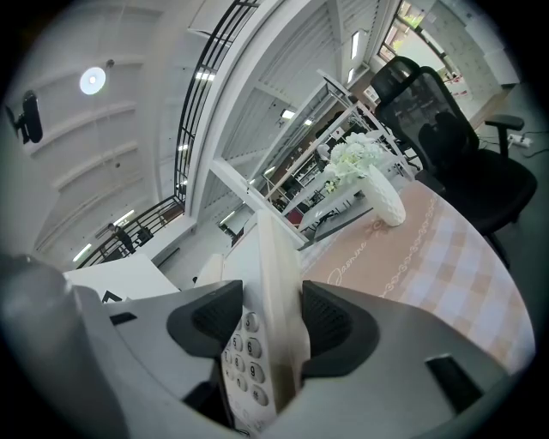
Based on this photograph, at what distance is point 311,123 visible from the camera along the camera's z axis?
15.850 ft

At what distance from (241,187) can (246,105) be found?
1572 mm

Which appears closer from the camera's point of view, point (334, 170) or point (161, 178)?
point (334, 170)

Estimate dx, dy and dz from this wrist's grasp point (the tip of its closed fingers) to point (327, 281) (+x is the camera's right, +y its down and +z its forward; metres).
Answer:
(0.175, 0.145, 0.254)

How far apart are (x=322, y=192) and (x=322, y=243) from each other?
4.008 metres

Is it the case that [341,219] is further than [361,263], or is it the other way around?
[341,219]

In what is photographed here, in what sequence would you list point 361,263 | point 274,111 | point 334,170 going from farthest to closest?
point 274,111
point 361,263
point 334,170

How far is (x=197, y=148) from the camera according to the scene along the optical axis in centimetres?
198.7

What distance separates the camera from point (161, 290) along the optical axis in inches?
60.08

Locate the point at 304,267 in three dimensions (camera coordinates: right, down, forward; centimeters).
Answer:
(13.8, 21.4, 53.1)

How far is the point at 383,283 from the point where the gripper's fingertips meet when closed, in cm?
28.0

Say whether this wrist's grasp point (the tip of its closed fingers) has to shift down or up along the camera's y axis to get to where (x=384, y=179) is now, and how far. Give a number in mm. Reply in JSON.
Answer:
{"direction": "up", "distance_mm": 146}

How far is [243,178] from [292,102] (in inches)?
93.29

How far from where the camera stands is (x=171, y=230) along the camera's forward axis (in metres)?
3.349

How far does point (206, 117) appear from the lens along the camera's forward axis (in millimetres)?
1566

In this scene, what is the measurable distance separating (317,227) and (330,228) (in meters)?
0.514

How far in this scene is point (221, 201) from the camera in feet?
16.382

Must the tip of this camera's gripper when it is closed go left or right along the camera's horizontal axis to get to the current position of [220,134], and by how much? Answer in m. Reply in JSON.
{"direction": "left", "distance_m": 0.817}

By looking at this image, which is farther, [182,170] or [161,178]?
[161,178]

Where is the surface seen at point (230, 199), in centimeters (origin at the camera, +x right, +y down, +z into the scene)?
(-183.5, -79.5, 535.1)

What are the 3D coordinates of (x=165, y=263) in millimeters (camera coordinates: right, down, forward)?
(-3650, 1564, 3522)

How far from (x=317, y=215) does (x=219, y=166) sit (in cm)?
193.7

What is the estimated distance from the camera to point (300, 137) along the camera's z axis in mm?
5415

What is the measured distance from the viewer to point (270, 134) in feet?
12.237

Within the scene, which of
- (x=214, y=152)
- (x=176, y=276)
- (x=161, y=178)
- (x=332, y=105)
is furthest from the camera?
(x=161, y=178)

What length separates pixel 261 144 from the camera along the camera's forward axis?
3.904m

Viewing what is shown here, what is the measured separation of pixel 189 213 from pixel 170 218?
0.764m
